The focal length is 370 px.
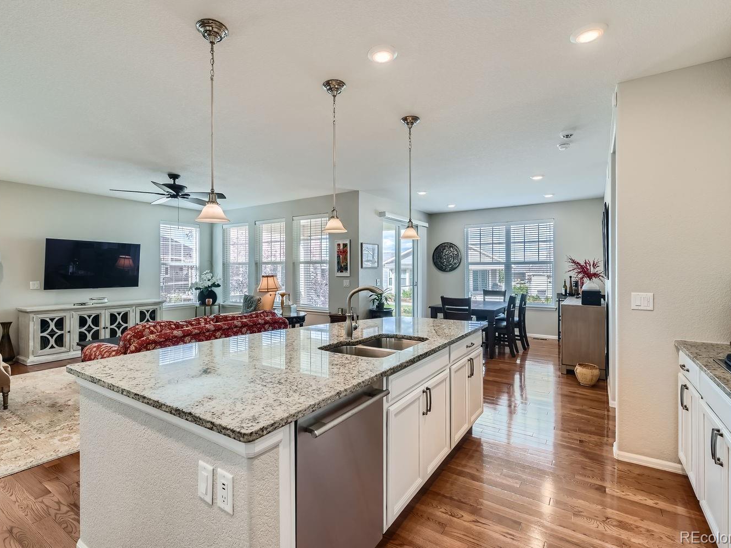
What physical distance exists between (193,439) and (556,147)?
419cm

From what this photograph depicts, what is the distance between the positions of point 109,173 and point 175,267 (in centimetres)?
283

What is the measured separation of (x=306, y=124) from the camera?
10.7ft

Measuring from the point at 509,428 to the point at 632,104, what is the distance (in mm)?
2600

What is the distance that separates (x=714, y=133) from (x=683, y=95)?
31 cm

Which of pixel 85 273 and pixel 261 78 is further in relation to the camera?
pixel 85 273

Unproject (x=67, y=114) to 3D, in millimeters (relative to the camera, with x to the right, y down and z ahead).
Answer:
(-2452, -1308, 2946)

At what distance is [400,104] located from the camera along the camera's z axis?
2884mm

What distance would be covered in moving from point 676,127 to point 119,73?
362 cm

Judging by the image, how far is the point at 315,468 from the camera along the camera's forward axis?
1292mm

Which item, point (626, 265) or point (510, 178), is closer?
point (626, 265)

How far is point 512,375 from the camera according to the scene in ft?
15.5

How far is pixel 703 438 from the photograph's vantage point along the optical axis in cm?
192

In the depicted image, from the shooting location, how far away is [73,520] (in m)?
1.98

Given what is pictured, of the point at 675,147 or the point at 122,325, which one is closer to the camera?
the point at 675,147

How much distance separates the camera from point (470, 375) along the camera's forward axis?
2.89 m

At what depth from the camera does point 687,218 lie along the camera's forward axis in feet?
7.95

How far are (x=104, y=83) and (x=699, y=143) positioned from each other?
3.90 m

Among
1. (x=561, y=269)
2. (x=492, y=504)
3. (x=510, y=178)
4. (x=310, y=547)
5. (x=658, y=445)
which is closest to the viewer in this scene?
(x=310, y=547)

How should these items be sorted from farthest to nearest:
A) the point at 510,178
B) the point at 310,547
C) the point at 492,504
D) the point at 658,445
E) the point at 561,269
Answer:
1. the point at 561,269
2. the point at 510,178
3. the point at 658,445
4. the point at 492,504
5. the point at 310,547

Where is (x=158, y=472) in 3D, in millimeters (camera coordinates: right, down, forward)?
(-741, 711, 1296)

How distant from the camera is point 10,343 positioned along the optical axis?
16.7 ft

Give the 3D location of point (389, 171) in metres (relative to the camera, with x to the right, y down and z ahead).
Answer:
(0.31, -1.33, 4.83)
